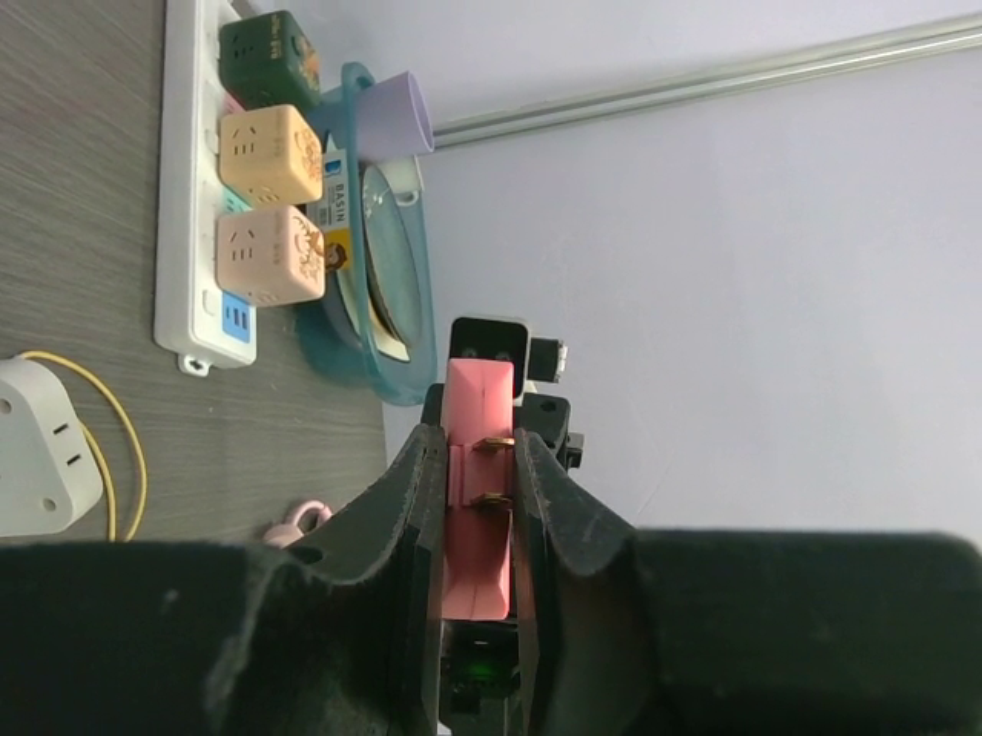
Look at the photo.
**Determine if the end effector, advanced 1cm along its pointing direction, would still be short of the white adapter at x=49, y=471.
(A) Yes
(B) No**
(A) Yes

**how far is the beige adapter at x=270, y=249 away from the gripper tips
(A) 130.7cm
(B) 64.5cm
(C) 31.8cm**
(C) 31.8cm

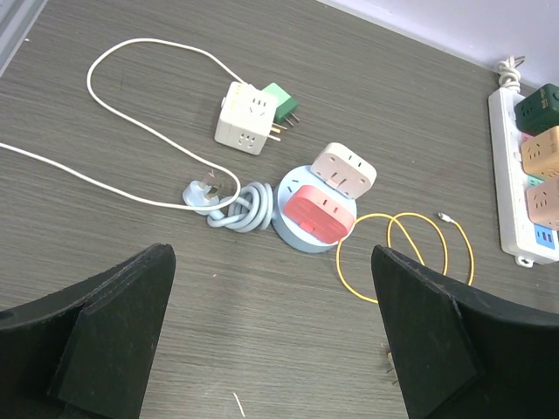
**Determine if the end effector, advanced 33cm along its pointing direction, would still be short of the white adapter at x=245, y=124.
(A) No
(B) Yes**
(A) No

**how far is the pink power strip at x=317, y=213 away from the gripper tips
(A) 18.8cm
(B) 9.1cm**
(A) 18.8cm

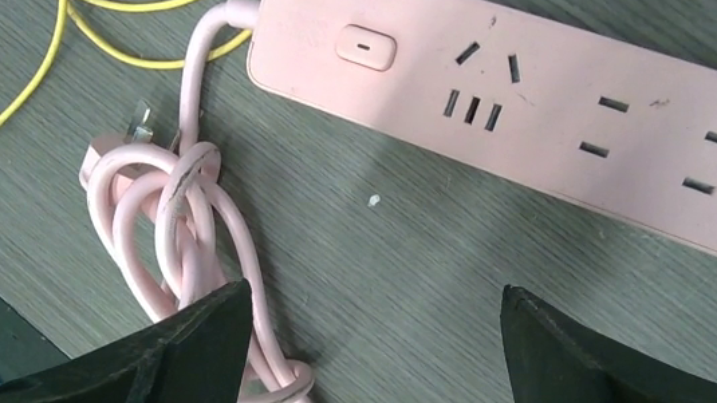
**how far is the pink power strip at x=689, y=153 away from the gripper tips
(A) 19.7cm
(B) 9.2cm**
(B) 9.2cm

